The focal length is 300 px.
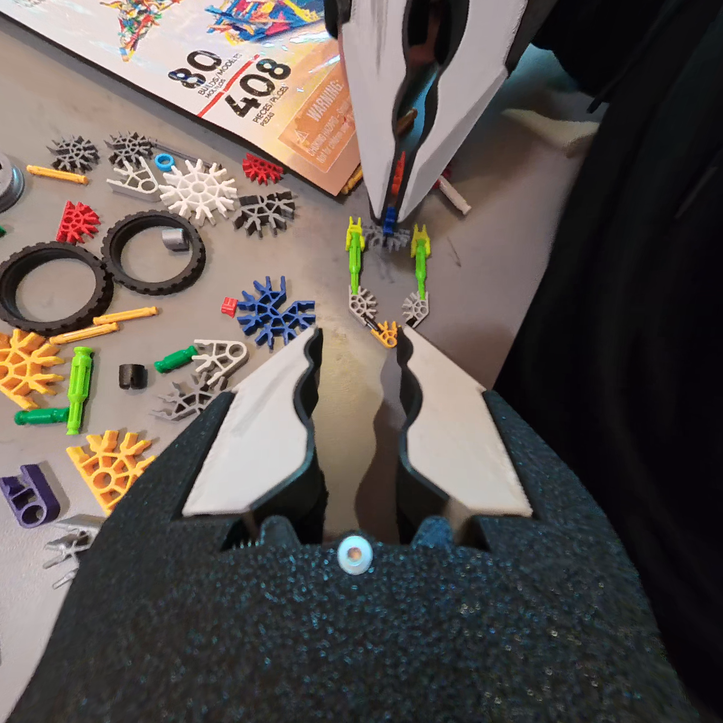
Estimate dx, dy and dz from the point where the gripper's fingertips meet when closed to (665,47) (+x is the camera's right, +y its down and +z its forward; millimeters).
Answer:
(156, -146, 5)

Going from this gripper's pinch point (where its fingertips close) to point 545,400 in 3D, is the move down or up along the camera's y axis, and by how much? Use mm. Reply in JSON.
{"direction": "down", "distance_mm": 37}

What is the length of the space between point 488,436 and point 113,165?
8.76 inches

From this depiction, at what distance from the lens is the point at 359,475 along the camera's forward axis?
14.1 cm

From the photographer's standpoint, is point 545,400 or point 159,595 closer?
point 159,595

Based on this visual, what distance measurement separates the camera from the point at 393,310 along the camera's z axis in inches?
6.57

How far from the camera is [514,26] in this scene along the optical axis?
10.6cm

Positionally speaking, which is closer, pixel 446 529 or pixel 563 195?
pixel 446 529

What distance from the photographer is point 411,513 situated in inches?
3.03

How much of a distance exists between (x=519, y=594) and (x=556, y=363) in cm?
15.0

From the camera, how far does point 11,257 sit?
0.443 ft

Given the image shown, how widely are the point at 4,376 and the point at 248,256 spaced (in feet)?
0.373

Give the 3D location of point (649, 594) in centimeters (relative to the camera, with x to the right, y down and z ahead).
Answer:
(14.2, 11.5, 15.0)

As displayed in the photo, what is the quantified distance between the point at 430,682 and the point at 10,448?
0.561 ft

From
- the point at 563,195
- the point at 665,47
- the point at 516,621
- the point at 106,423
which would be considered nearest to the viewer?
the point at 516,621

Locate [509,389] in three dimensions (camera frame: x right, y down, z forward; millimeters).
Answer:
(88, 17, 180)

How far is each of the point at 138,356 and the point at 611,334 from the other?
0.735ft

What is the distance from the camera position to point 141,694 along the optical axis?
0.125 feet

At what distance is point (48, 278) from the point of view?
141mm

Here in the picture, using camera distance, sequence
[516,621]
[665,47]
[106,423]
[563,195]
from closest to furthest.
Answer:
[516,621], [106,423], [665,47], [563,195]

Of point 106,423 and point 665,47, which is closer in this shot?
point 106,423

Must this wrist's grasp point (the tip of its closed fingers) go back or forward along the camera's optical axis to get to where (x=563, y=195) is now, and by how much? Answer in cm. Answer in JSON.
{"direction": "forward", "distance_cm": 5.9}

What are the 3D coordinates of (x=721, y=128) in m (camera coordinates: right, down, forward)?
(0.149, -0.096, 0.125)

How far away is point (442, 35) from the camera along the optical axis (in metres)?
0.125

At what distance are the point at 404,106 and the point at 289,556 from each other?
26.3cm

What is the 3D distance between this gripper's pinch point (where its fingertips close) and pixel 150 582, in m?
0.119

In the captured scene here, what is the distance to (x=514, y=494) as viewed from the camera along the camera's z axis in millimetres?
65
